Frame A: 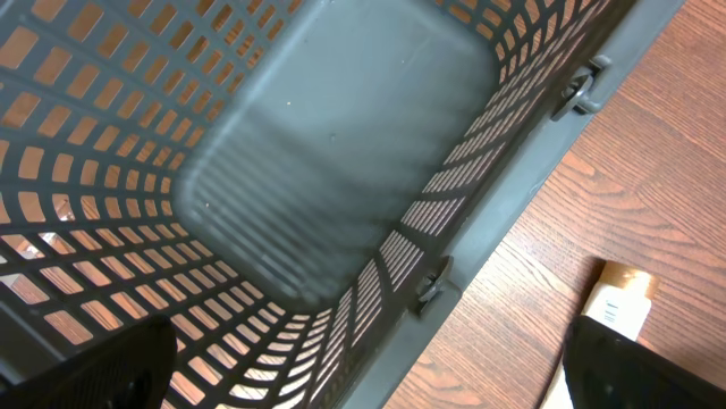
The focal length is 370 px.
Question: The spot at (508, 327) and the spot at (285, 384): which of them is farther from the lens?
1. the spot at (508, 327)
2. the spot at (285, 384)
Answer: 1

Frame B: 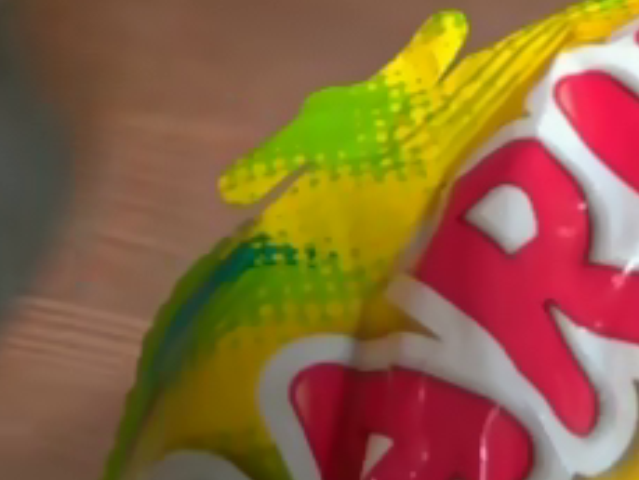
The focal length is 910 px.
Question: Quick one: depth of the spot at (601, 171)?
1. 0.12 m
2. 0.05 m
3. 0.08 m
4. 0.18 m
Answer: 3

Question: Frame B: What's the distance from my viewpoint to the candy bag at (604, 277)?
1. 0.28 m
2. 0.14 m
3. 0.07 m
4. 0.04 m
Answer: 3

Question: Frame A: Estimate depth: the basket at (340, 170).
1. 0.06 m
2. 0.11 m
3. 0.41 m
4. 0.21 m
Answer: 3

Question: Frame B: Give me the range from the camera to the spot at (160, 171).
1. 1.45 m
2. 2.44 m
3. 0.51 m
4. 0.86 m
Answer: 3

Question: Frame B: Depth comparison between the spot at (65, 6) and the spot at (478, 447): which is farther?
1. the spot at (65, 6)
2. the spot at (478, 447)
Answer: 1

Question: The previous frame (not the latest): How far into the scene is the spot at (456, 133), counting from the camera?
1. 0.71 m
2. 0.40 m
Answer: 2

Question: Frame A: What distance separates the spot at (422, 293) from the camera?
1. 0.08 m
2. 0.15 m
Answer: 2

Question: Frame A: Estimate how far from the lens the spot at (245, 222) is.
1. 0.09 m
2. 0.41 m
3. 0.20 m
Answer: 2

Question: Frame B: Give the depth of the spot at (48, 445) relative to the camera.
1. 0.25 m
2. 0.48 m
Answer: 2

